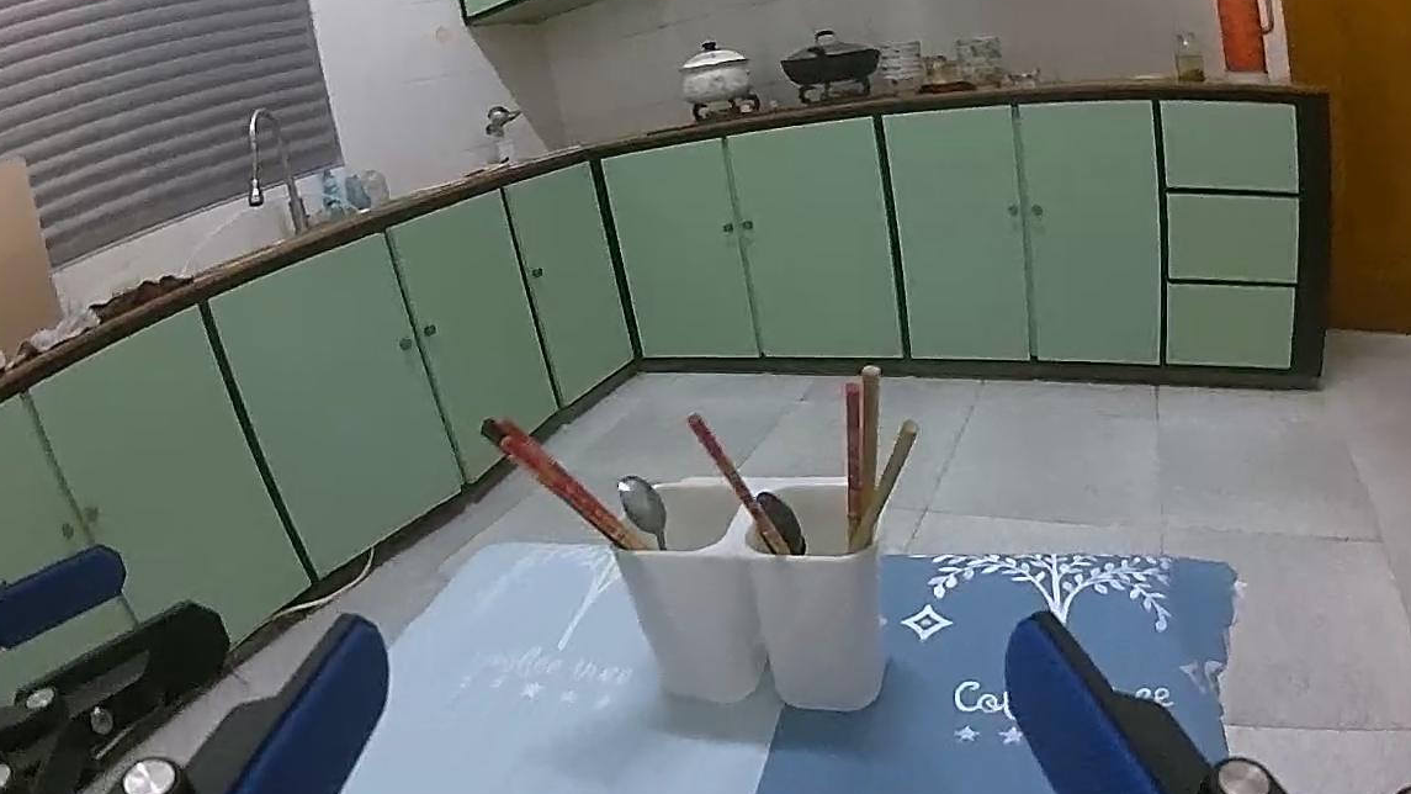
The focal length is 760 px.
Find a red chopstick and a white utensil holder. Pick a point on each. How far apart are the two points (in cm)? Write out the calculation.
Red chopstick: pixel (618, 528), depth ≈ 40.9 cm
White utensil holder: pixel (693, 594), depth ≈ 41.2 cm
Offset across the image ≈ 5.6 cm
Depth offset = 41.2 - 40.9 = 0.3 cm
Straight-line distance = √(offset across the image² + depth offset²) = √(5.6² + 0.3²) = 5.6 cm
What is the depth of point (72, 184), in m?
1.38
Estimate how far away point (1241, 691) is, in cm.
85.6
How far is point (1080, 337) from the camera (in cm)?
182.2
